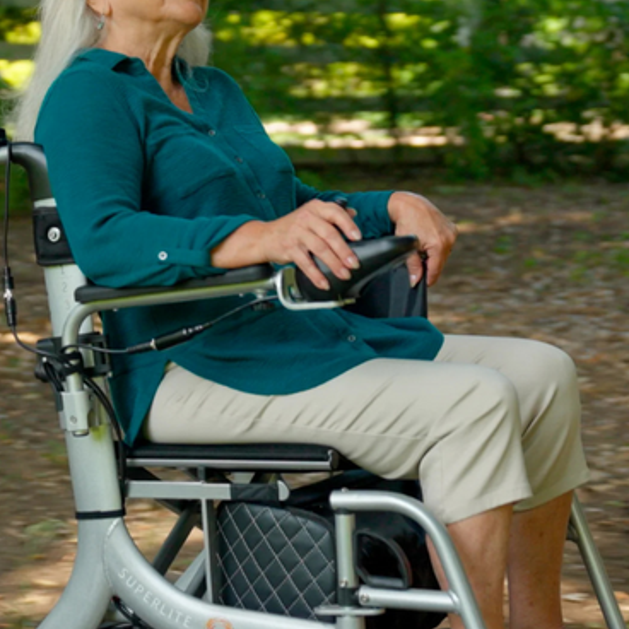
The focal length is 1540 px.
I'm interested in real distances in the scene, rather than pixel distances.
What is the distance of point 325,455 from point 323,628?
283 millimetres

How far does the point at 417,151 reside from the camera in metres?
12.1

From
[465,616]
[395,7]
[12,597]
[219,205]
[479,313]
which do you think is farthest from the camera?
[395,7]

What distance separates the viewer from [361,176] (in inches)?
465

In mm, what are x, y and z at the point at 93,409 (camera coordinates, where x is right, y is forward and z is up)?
(-395, 2743, -169)

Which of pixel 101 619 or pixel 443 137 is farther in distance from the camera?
pixel 443 137

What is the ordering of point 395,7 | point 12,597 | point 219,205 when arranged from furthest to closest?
point 395,7 > point 12,597 > point 219,205

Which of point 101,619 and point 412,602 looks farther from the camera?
point 101,619

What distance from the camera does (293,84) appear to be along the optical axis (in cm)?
1133

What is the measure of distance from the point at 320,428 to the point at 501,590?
402 mm

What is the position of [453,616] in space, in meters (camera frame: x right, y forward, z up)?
(0.22, 2.49, -0.49)

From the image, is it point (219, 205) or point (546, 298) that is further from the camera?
point (546, 298)

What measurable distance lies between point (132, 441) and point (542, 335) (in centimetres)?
450

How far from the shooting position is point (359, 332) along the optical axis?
113 inches

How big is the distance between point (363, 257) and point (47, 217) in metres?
0.69

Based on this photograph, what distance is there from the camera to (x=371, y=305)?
10.1ft

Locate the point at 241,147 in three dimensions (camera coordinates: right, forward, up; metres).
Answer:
(-0.15, 3.08, 0.33)

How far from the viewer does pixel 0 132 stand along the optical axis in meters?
2.90

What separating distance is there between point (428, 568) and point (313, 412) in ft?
1.06

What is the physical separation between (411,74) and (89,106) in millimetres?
9134

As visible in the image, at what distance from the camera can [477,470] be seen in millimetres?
2500

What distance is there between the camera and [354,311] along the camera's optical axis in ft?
10.2

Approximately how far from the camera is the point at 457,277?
8.36 meters
